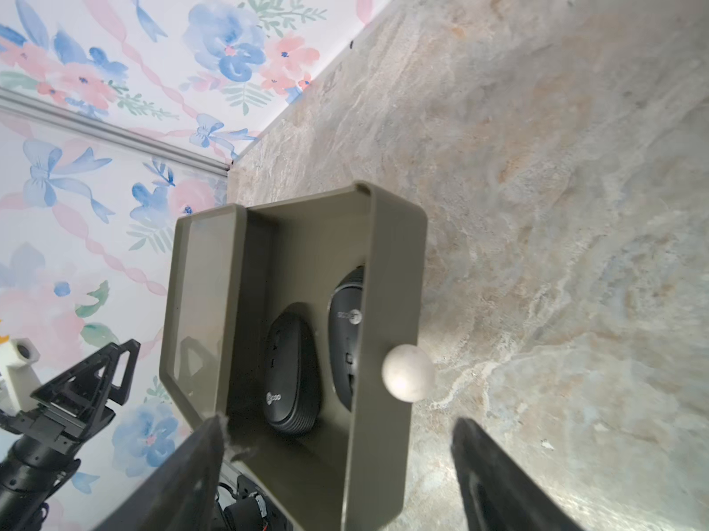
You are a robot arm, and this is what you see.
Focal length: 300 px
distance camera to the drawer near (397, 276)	178 mm
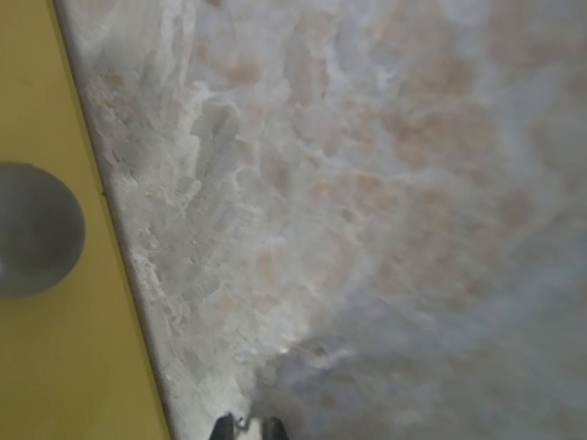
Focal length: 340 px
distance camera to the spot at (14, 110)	89 mm
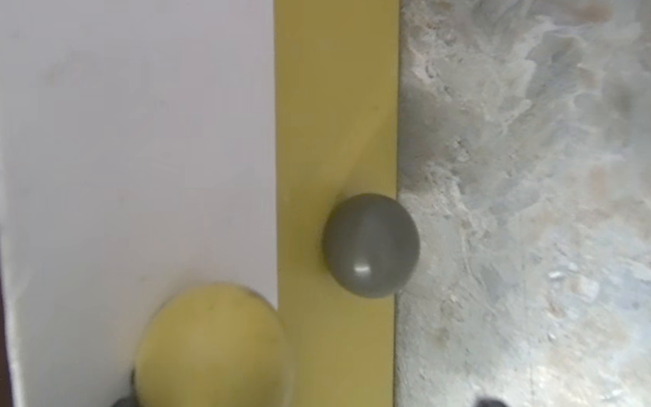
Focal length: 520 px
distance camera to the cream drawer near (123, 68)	86 mm
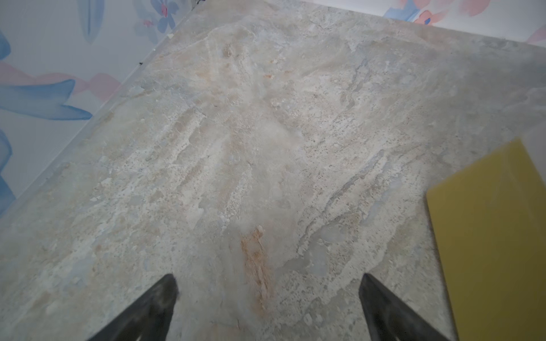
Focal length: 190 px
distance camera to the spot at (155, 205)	157 mm
